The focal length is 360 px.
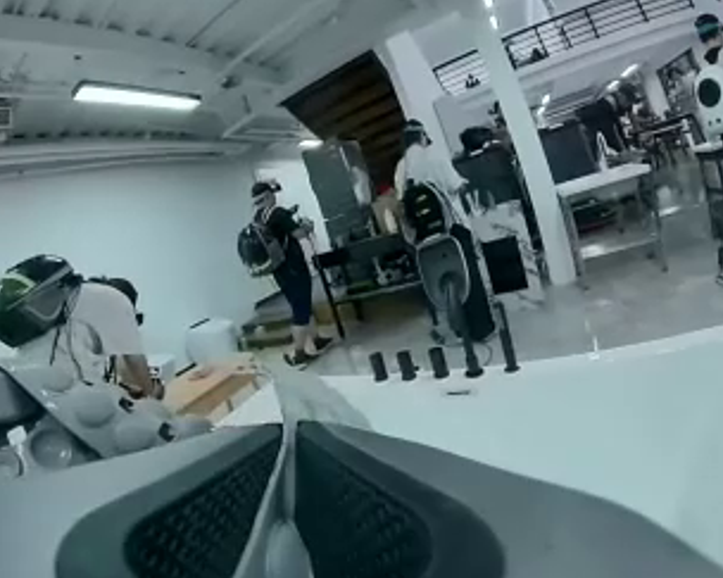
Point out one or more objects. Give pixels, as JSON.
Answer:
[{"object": "thin strip", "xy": [272, 562]}]

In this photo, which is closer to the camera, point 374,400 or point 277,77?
point 374,400

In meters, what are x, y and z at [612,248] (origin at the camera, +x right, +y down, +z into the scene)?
(2.012, -0.286, 2.702)

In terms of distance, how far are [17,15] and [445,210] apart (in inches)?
114.91

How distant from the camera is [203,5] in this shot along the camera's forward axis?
200.6 centimetres

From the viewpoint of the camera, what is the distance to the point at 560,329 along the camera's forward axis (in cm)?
235.4

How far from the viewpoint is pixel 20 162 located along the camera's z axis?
7.316 ft

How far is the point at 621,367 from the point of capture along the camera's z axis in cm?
80.0

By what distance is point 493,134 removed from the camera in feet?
11.172

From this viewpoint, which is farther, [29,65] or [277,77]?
[277,77]

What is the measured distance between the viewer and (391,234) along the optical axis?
320.9 cm

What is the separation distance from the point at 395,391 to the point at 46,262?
4.556 feet

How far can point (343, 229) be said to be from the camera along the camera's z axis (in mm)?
4010

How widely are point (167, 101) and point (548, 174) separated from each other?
3279 millimetres

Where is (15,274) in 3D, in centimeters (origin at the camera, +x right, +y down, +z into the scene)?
(-126.2, -2.9, 97.2)

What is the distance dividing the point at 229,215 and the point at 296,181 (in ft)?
3.718

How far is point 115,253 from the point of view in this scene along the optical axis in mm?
3322

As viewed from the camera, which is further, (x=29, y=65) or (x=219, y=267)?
(x=219, y=267)
